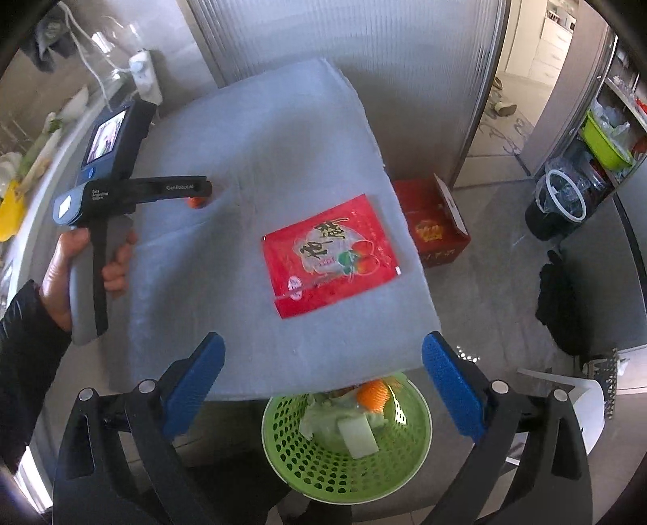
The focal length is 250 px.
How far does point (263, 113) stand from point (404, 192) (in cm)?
63.7

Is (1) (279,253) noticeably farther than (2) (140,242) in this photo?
No

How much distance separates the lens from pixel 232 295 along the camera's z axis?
0.239 metres

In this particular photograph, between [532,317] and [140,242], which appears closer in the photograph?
[140,242]

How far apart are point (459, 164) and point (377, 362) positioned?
93.5 cm

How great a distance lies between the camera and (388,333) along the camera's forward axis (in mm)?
206

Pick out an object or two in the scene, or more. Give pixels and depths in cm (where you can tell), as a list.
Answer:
- white chair (582, 404)
- red snack wrapper (330, 255): 22.8 cm
- black pot (558, 206)
- red cardboard box (433, 218): 79.1 cm
- green tub (607, 141)
- green perforated basket (283, 452): 34.1 cm

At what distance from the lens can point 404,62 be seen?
450 mm

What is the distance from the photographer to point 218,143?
33.1 centimetres

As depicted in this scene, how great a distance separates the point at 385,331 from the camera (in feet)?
0.679

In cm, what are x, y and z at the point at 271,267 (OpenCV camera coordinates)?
(-4.6, 0.1, 23.1)

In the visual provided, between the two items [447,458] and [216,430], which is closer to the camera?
[216,430]

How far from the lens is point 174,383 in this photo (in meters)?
0.068

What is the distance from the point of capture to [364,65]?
1.515 feet

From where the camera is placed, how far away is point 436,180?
2.495ft

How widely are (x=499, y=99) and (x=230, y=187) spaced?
2.156 m

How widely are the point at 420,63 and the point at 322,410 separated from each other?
88.7 cm

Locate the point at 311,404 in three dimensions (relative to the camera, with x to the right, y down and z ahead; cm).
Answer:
(-2.1, 31.0, 50.1)
